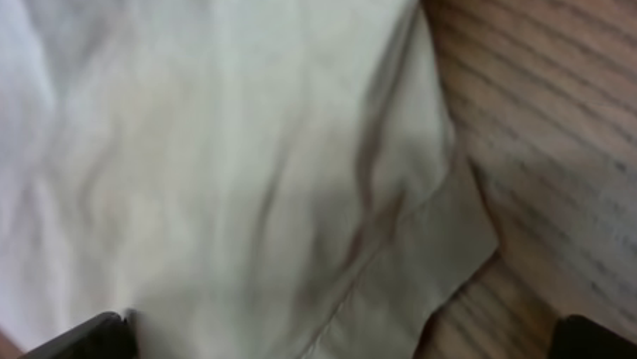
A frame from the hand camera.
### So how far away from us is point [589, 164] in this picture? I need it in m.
0.121

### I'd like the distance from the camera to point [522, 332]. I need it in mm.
123

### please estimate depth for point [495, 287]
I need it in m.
0.127

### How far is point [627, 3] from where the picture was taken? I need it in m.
0.122

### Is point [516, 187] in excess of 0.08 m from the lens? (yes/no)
yes

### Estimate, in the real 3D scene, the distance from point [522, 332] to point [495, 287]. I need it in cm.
1.4

